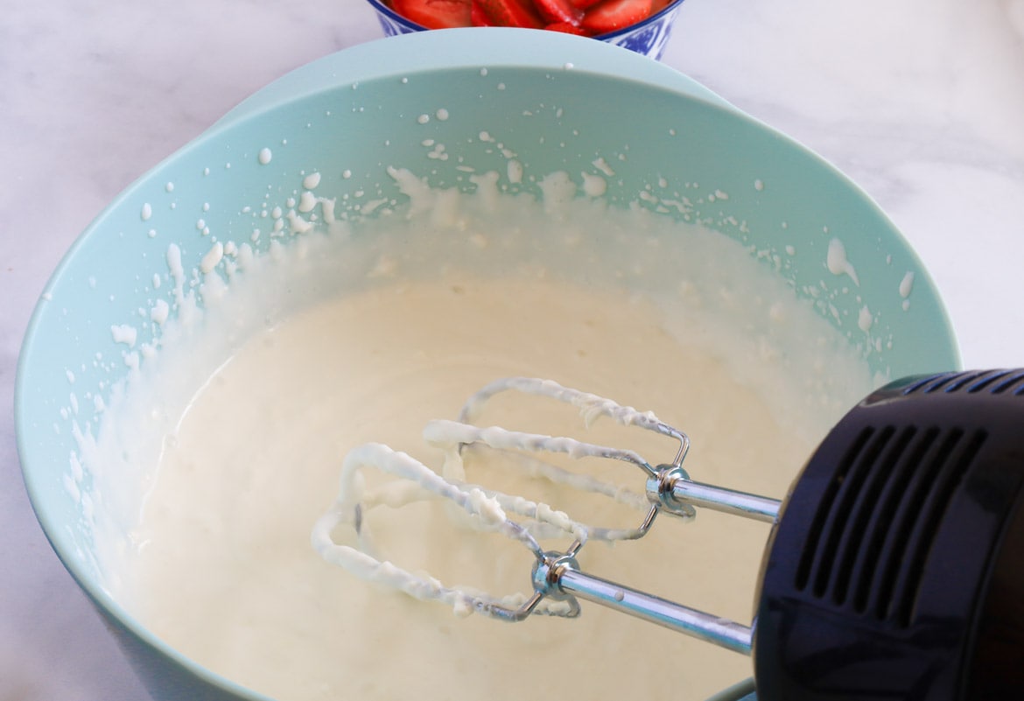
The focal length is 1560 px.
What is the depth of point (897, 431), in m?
0.396
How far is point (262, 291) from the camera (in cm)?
71.6
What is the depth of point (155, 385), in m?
0.675
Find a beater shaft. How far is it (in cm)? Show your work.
Pixel: (638, 604)
Endpoints: (536, 569), (751, 642)
Apparent size = sqrt((751 - 536)^2 + (642 - 569)^2) = 227 px
True size ≈ 7.0 cm
Distance from the camera = focal length * true size / apparent size = 1560 * 7.0 / 227 = 48.1 cm
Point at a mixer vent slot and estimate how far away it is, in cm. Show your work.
Pixel: (884, 518)
Endpoints: (835, 606), (935, 428)
Apparent size = sqrt((935 - 835)^2 + (606 - 428)^2) = 204 px
True size ≈ 5.0 cm
Distance from the camera = focal length * true size / apparent size = 1560 * 5.0 / 204 = 38.2 cm
